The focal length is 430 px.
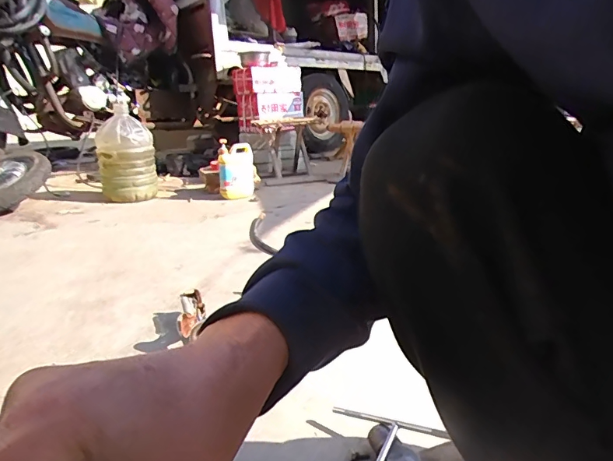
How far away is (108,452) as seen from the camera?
149 mm

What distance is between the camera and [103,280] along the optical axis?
103.4 centimetres

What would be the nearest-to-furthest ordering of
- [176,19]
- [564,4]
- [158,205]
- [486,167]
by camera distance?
[564,4], [486,167], [158,205], [176,19]

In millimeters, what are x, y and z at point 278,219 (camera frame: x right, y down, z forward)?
(-98, -40, 1530)

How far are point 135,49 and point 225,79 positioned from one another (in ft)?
1.66

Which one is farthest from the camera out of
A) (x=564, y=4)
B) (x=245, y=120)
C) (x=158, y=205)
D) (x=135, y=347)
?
(x=245, y=120)

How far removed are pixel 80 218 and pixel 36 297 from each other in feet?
1.90

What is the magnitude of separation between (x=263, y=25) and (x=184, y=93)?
2.139ft

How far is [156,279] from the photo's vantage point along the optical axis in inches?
41.50

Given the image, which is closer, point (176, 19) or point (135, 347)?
point (135, 347)

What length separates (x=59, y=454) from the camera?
0.14m

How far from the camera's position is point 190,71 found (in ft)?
7.72

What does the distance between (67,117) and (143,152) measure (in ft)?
2.55

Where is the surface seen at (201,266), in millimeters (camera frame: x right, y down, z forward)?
(-275, 94, 1128)

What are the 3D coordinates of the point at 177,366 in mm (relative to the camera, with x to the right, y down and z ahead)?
(-54, 57, 181)

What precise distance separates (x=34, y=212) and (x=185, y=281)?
0.81 m

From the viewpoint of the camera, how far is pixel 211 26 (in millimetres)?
2270

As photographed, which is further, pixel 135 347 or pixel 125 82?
pixel 125 82

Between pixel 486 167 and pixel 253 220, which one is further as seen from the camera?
pixel 253 220

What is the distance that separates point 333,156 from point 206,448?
2.72 m

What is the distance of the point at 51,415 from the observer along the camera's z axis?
0.14m

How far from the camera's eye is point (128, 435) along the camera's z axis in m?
0.15

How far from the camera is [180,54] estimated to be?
7.749 feet
